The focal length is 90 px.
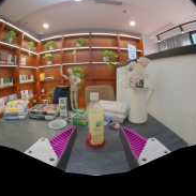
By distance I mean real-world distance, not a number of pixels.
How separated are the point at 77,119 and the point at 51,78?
7.806ft

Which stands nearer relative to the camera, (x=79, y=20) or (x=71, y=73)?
(x=71, y=73)

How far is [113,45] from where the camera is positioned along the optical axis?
238.3 centimetres

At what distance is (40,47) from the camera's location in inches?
83.62

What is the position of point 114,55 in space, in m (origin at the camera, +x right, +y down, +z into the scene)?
(0.423, -1.107, 2.232)

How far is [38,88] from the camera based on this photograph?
2417mm

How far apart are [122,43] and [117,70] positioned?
152.9 cm

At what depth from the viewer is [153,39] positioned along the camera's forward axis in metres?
2.072

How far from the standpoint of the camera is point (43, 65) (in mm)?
2274

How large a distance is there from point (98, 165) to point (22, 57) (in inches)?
108.58

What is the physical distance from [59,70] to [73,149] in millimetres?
2601

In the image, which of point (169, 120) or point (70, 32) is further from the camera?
point (70, 32)

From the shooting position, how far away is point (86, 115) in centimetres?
53.3

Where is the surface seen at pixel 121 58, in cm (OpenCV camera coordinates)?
(68.3, -112.8, 246.1)

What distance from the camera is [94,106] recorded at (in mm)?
294

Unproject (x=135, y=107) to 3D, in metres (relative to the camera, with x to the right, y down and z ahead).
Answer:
(0.212, 0.057, 0.501)

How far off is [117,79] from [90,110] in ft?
4.285

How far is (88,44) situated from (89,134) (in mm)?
2584

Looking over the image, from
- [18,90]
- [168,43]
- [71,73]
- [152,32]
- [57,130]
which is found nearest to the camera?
[57,130]

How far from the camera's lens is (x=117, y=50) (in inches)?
94.25

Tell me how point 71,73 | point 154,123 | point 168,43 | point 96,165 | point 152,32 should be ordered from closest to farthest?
point 96,165, point 154,123, point 71,73, point 168,43, point 152,32

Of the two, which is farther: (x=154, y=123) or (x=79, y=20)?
(x=79, y=20)

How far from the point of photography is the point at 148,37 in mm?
2083
